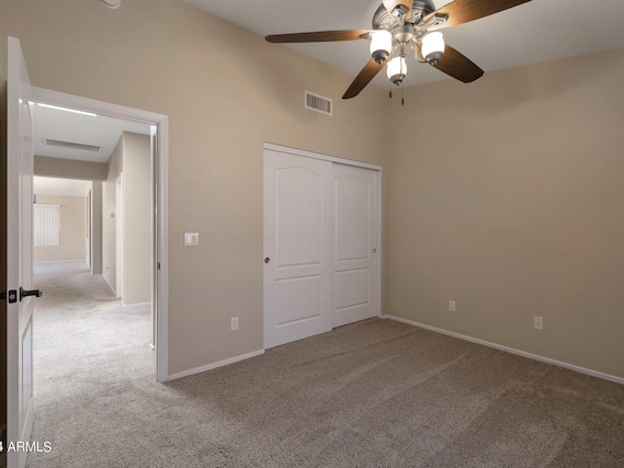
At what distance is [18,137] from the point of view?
5.01ft

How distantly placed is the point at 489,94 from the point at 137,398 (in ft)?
13.9

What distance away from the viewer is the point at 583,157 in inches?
114

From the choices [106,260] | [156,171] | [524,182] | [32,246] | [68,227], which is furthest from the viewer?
[68,227]

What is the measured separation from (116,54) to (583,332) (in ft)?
14.5

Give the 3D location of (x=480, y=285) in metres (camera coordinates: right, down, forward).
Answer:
(1.84, 0.56, 3.58)

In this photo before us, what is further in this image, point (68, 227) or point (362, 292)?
point (68, 227)

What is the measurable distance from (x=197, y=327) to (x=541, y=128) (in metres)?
3.63

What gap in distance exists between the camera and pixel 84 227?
12.3 m

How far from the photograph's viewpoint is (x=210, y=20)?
2827 millimetres

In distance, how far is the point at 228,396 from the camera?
8.14ft

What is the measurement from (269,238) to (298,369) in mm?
1260

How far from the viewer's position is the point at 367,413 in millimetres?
2238

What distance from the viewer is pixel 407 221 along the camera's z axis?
4240 millimetres

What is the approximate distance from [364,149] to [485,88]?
4.73 ft

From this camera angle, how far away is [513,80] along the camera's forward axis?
3311 millimetres

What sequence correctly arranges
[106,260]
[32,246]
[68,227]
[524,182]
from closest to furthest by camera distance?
1. [32,246]
2. [524,182]
3. [106,260]
4. [68,227]

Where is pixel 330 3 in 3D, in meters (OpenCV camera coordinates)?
(0.14, -1.72, 2.50)

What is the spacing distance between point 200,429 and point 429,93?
4000mm

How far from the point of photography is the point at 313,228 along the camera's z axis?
3744mm

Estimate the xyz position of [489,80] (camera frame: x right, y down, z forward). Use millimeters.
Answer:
(1868, -1611, 3457)

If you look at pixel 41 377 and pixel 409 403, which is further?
pixel 41 377

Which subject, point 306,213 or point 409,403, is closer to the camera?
point 409,403
